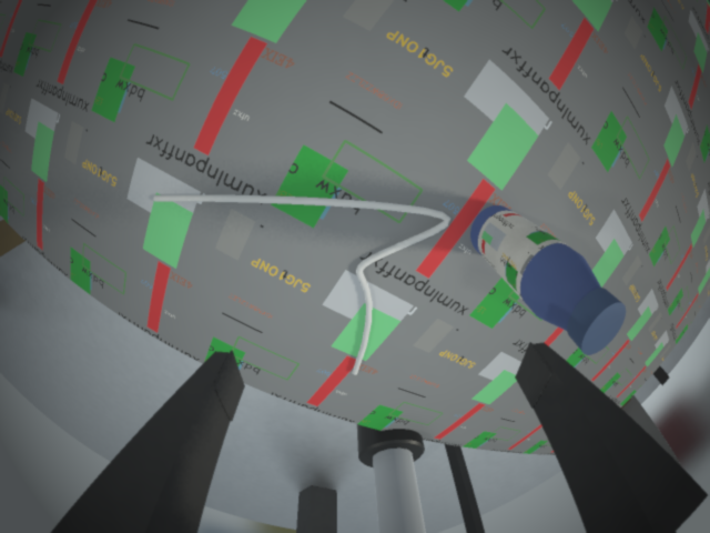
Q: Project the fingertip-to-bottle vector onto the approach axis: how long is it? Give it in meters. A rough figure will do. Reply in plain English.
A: 0.04 m or so.
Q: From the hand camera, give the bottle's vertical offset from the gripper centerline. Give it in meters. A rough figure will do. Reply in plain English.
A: 0.01 m up in the wrist view.
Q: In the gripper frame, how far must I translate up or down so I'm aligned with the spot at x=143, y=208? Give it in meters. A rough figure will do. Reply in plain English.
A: Go 0.03 m up.
